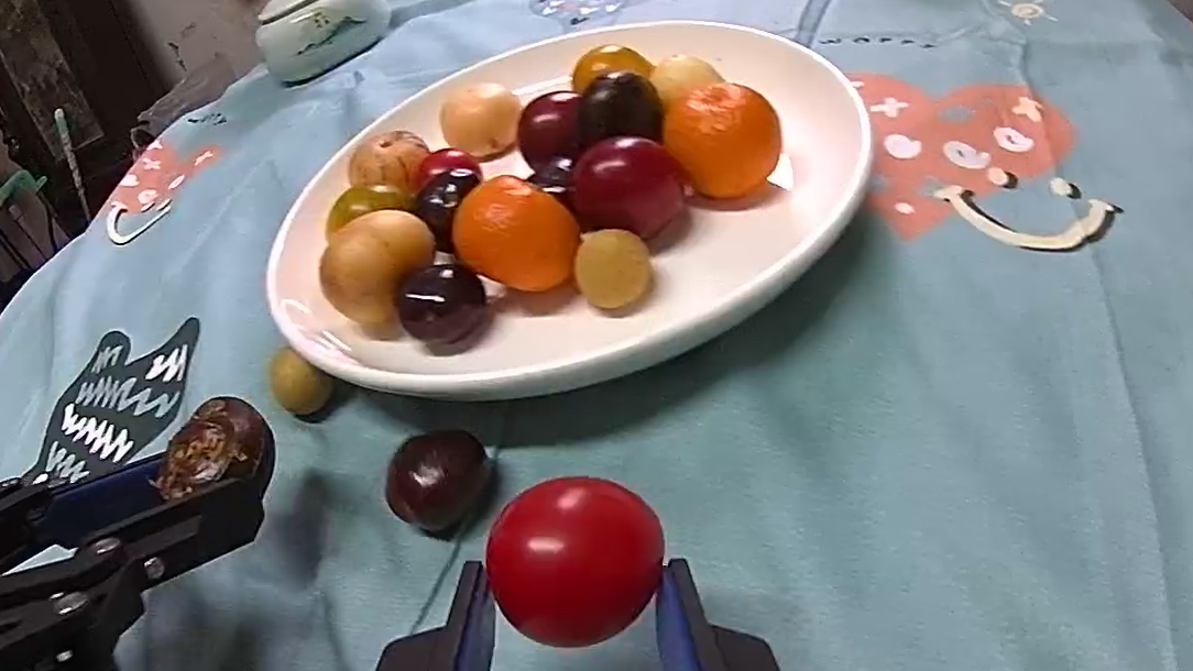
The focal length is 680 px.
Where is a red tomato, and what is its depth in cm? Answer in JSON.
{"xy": [573, 560], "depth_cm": 10.8}
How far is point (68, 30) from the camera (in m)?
1.080
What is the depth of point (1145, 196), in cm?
19.6
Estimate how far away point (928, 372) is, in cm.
18.5
